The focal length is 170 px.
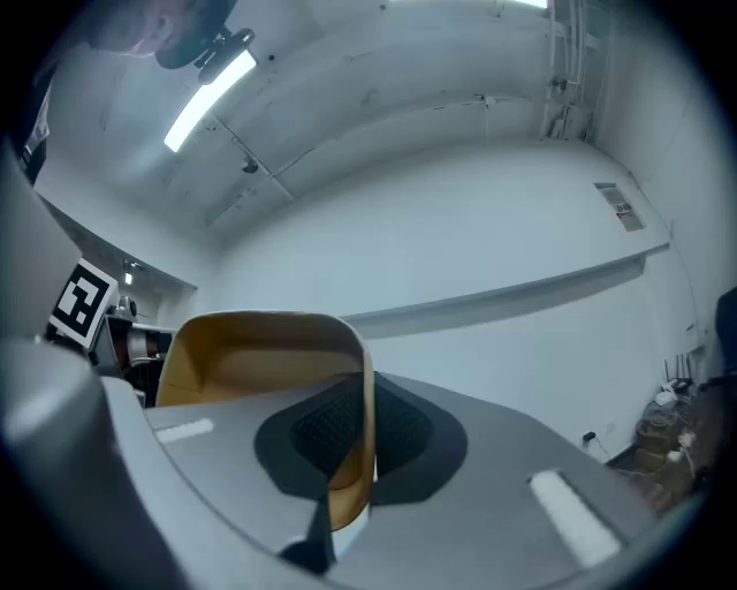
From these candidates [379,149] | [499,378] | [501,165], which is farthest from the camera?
[379,149]

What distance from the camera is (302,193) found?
73.19 inches

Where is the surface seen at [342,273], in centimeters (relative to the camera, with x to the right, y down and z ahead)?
(-19.8, -13.5, 127.7)

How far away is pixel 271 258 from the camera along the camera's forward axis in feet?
5.622

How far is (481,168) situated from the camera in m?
1.158

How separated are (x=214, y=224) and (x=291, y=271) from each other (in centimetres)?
191.9

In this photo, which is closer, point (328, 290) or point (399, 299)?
point (399, 299)

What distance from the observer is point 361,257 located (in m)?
1.269

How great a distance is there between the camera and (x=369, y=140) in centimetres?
137.1

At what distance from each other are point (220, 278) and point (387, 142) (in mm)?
2811

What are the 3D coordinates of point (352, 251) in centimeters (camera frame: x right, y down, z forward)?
(-12.6, -30.9, 131.6)

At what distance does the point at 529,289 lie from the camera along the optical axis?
2.981ft

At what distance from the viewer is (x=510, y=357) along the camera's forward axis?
0.828m

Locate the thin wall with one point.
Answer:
(366, 405)

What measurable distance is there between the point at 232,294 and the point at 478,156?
10.083 ft

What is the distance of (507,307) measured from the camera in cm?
93.4

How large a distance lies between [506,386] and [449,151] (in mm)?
2024

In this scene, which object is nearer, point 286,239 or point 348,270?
point 348,270
